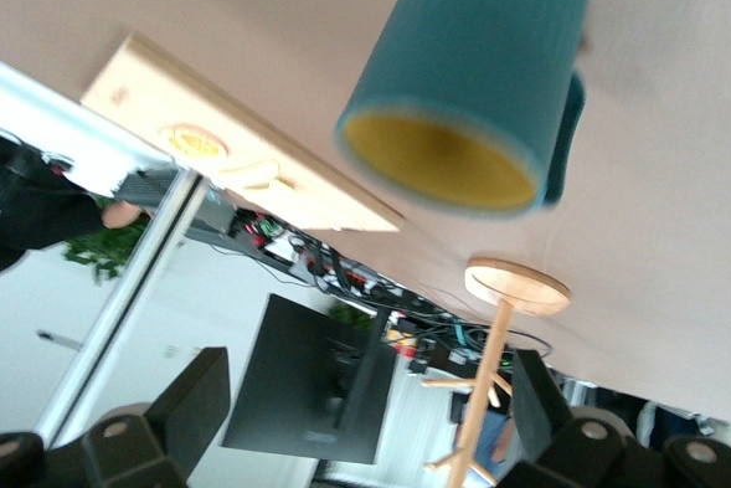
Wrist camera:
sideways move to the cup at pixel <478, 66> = Right: 3.6 centimetres
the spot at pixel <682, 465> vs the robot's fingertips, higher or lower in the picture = Lower
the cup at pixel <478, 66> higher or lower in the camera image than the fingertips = Higher
